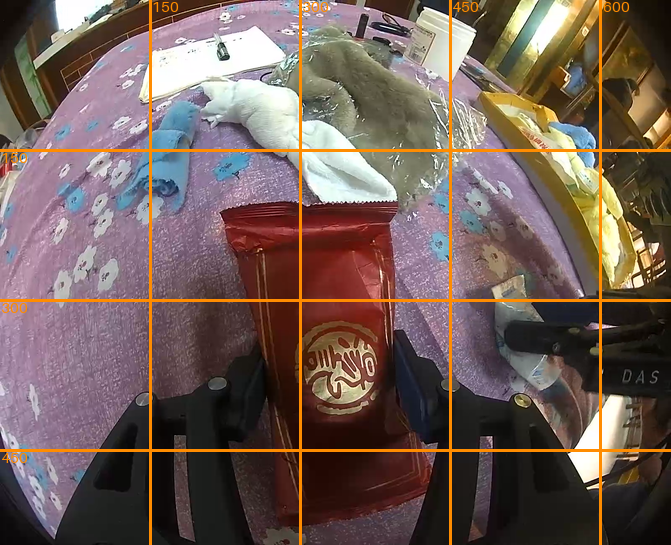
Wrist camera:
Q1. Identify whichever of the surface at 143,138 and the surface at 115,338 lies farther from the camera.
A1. the surface at 143,138

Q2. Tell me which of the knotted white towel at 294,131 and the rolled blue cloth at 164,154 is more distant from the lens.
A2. the knotted white towel

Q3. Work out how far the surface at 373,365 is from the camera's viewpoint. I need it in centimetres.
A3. 10.3 cm

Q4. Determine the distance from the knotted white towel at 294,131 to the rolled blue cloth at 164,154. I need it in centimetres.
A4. 8.7 cm

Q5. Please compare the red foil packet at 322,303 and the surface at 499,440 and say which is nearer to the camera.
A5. the surface at 499,440

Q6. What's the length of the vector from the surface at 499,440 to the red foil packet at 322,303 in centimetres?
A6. 8.8 cm

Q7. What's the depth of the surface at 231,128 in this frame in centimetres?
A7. 17.5 cm

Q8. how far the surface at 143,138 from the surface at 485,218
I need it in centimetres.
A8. 30.1 cm

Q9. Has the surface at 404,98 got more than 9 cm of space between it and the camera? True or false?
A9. true

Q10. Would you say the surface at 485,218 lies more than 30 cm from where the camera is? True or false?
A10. false

